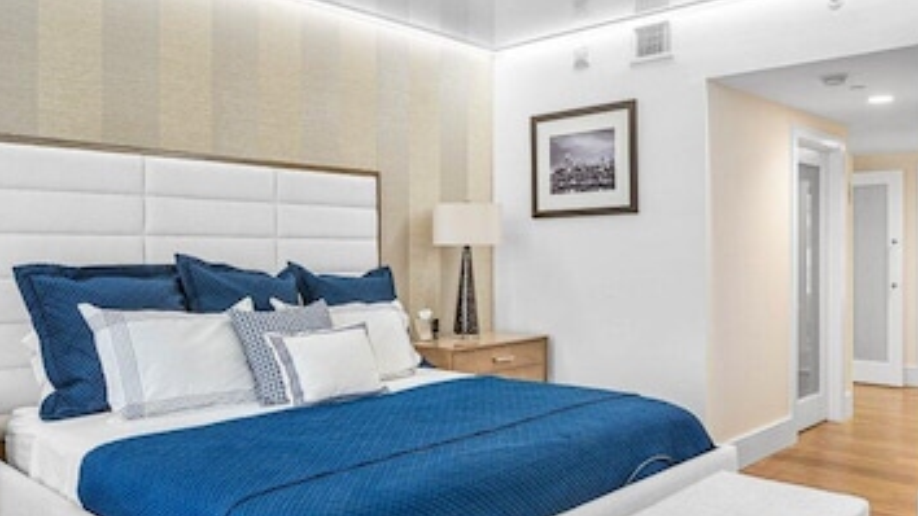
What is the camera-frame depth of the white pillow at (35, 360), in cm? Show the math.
Edges: (27, 330), (46, 398)
Actual size across the line of sight: about 27.4 cm
Size in the image = sqrt((46 - 27)^2 + (398 - 330)^2) = 71 px
Focal length: about 790 px
Distance = focal length * actual size / size in the image = 790 * 27.4 / 71 = 304.9 cm
